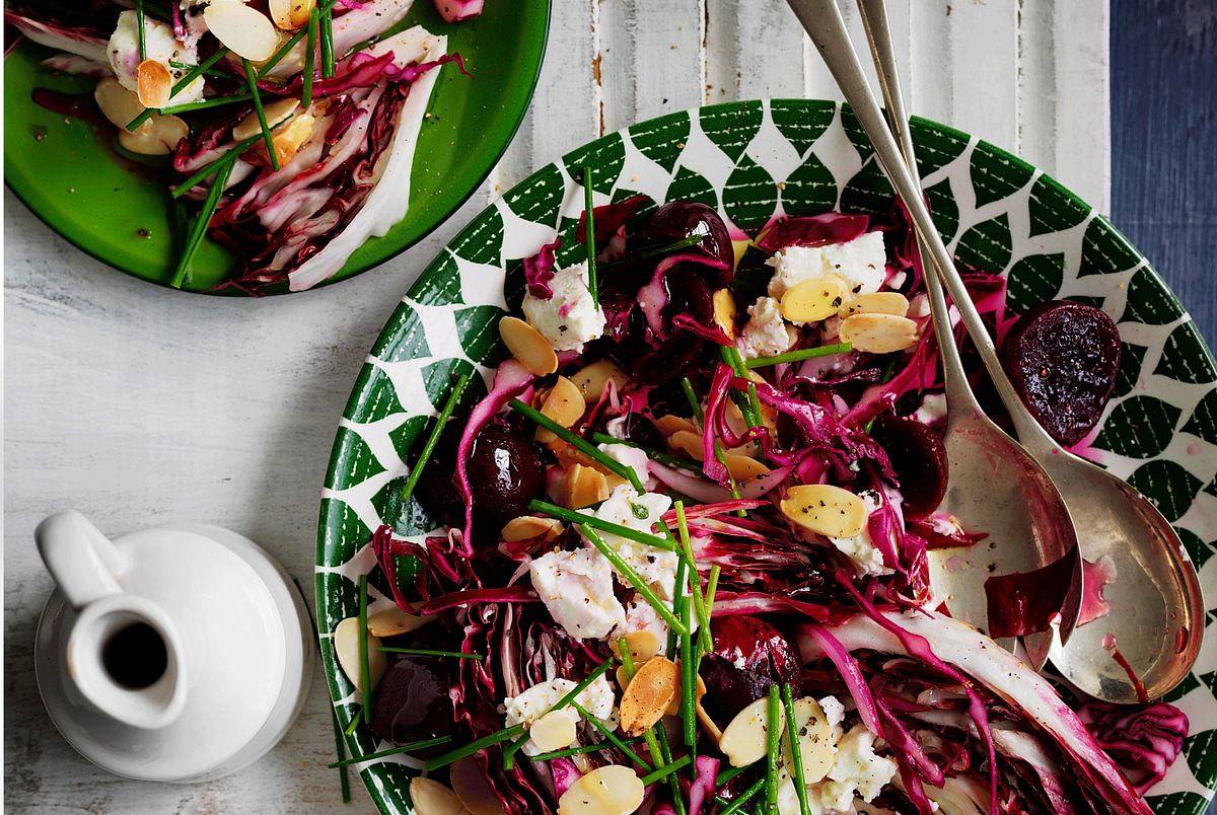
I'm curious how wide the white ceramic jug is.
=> 9.0 cm
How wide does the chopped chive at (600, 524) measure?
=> 0.3 cm
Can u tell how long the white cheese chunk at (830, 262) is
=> 3.4 cm
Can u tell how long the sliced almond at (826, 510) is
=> 2.5 cm
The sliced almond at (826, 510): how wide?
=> 1.5 cm
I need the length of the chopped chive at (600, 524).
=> 4.4 cm
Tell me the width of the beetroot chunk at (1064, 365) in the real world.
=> 3.4 cm
